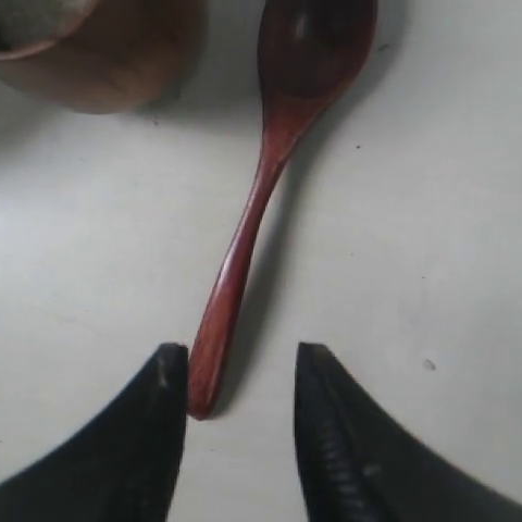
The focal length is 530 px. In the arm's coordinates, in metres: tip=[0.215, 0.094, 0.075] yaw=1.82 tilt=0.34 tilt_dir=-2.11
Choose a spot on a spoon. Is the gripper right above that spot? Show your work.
Spoon: at (314, 48)
Going straight down, the gripper lands at: (296, 298)
Offset right in the picture ~ 0.004 m
Offset up in the picture ~ 0.091 m
Picture right, in the arm's axes = (cos(yaw), sin(yaw)) = (cos(1.82), sin(1.82)) = (-0.247, 0.969)
Picture up, in the arm's axes = (-sin(yaw), cos(yaw)) = (-0.969, -0.247)
Move = offset right * picture right + offset up * picture up = 0.004 * (-0.247, 0.969) + 0.091 * (-0.969, -0.247) = (-0.089, -0.019) m
Target = tip + move = (0.215, 0.094) + (-0.089, -0.019) = (0.126, 0.075) m
Length of the move = sqrt((-0.089)**2 + (-0.019)**2) = 0.091 m
Lined up (within 0.02 m)? 0.091 >= 0.02, so no
